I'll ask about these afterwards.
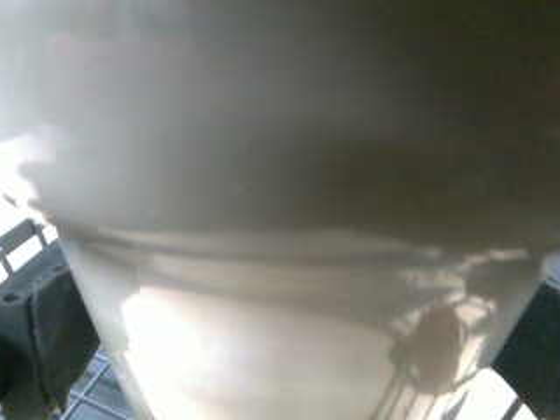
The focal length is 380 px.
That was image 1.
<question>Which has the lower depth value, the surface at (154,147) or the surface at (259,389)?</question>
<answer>The surface at (154,147)</answer>
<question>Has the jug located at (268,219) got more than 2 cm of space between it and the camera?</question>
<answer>Yep</answer>
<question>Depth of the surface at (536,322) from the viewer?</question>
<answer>7.1 cm</answer>
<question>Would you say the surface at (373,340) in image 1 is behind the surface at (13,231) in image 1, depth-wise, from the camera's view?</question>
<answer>Nope</answer>
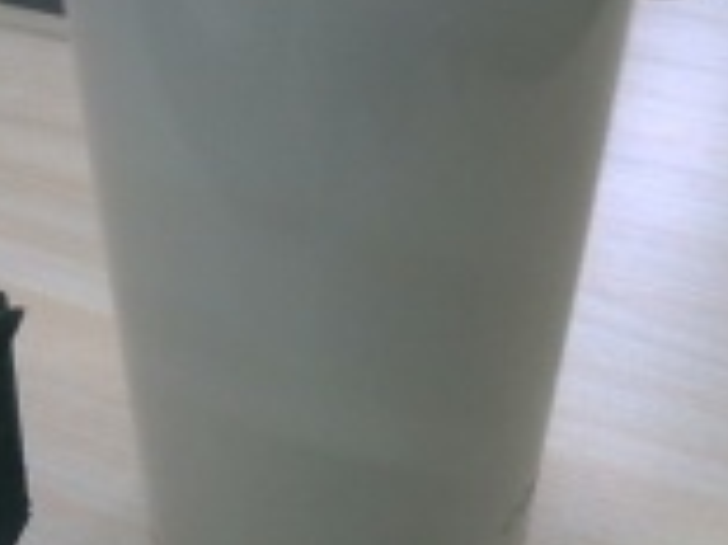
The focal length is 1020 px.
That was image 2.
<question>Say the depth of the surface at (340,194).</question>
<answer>12.9 cm</answer>
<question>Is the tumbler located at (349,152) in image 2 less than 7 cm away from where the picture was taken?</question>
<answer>Nope</answer>
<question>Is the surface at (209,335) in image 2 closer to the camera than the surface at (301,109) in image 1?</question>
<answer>Nope</answer>
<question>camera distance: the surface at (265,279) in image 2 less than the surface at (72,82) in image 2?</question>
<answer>Yep</answer>
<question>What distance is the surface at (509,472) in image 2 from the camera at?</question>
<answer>17.6 cm</answer>
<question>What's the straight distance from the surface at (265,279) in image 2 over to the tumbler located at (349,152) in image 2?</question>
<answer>2.3 cm</answer>
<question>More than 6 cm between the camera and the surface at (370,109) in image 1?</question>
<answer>Nope</answer>
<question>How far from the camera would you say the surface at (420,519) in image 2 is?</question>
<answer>16.7 cm</answer>
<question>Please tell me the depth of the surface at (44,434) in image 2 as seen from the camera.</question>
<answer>22.2 cm</answer>
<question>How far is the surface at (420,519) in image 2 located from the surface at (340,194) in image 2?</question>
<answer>6.4 cm</answer>
